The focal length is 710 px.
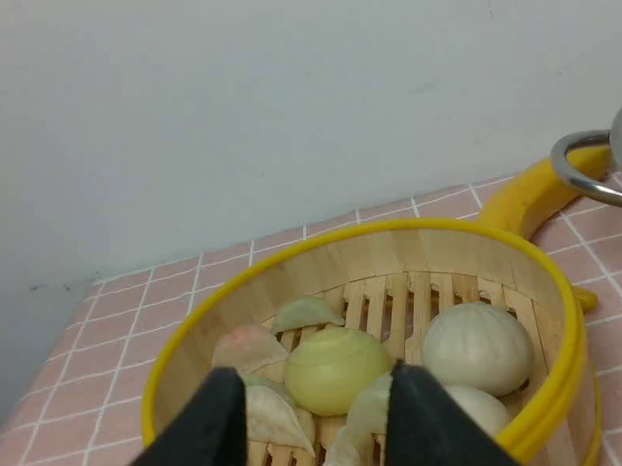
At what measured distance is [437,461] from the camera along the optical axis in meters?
0.085

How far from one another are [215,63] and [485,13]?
0.203 meters

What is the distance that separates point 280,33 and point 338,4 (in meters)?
0.048

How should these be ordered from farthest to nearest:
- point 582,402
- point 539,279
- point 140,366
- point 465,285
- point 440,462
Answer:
point 140,366
point 465,285
point 539,279
point 582,402
point 440,462

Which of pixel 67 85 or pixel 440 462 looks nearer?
pixel 440 462

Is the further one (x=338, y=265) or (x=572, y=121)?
(x=572, y=121)

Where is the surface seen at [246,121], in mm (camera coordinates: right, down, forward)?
(-52, -90, 570)

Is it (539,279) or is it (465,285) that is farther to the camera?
(465,285)

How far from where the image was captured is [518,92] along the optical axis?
21.60 inches

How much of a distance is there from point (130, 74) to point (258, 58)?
4.00 inches

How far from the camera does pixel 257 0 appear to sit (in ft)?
1.696

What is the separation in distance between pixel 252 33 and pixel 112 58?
0.111 meters

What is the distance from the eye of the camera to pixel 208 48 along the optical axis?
1.765ft

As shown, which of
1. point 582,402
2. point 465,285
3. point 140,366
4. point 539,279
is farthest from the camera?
point 140,366

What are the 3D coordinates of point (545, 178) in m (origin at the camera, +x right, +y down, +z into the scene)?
(0.164, -0.038, 0.502)

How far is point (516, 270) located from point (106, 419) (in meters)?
0.276

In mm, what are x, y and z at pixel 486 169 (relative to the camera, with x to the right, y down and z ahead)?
(144, -52, 585)

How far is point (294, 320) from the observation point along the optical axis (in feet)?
1.464

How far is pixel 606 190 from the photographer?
0.374 metres

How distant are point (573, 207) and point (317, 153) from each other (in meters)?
0.202

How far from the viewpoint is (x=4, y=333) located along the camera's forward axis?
70.3 centimetres

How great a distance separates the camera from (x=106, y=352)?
539 millimetres

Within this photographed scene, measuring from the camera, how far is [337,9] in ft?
1.699
